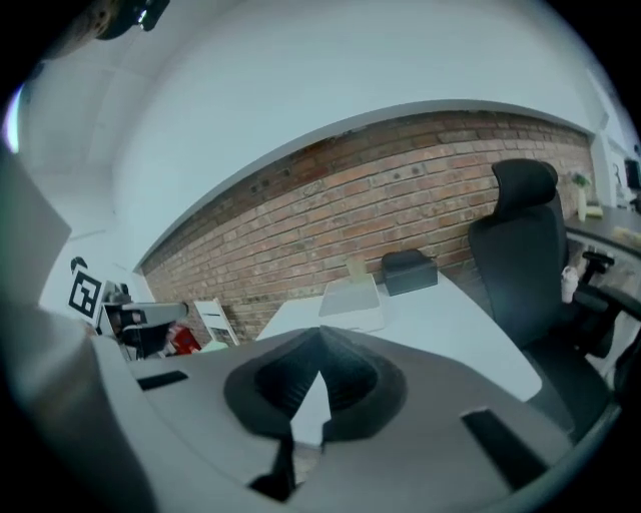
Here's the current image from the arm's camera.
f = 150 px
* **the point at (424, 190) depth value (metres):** 0.53
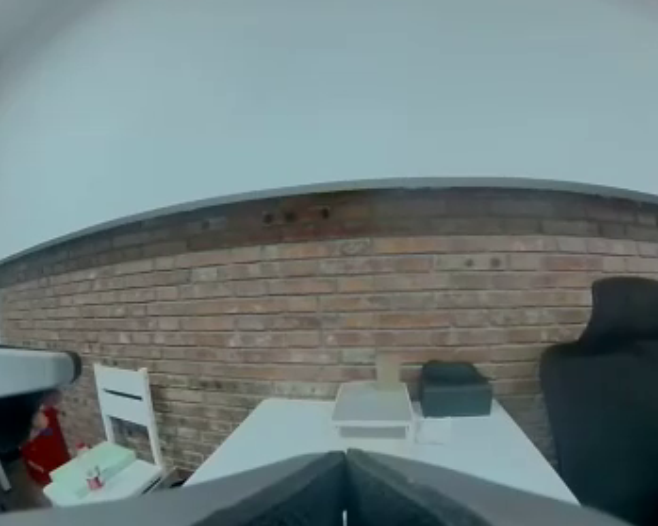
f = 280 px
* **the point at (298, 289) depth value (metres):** 0.92
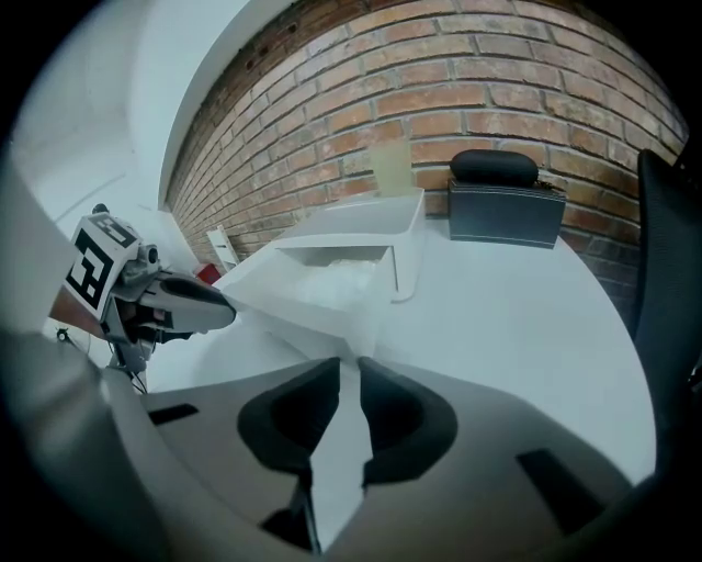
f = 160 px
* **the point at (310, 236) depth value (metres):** 0.19
